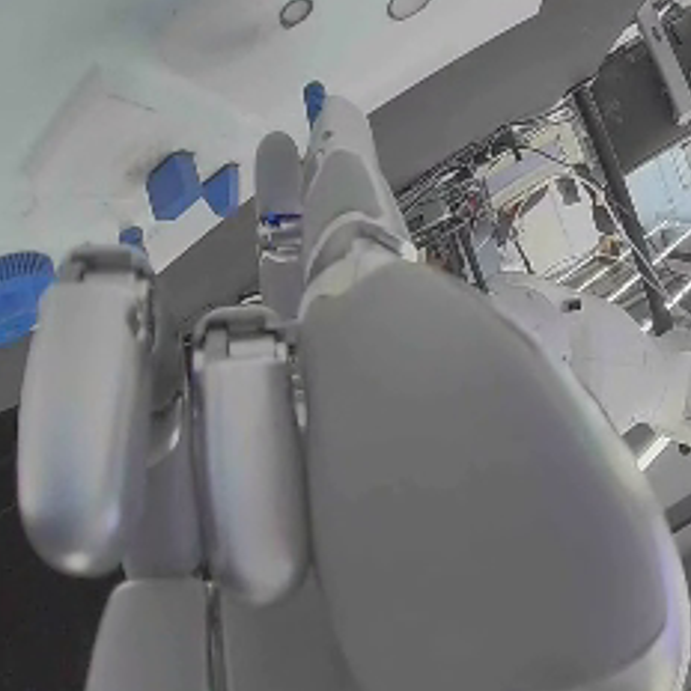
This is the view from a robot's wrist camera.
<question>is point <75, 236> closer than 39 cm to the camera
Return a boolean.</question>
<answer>True</answer>
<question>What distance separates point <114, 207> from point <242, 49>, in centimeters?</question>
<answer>Around 9.7 cm.</answer>
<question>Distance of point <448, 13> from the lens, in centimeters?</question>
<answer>Around 15.7 cm.</answer>
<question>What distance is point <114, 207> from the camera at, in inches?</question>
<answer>Around 6.9 in.</answer>
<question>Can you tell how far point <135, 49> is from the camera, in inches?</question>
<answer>Around 3.9 in.</answer>
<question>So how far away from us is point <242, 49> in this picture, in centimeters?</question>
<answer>Around 12.1 cm.</answer>
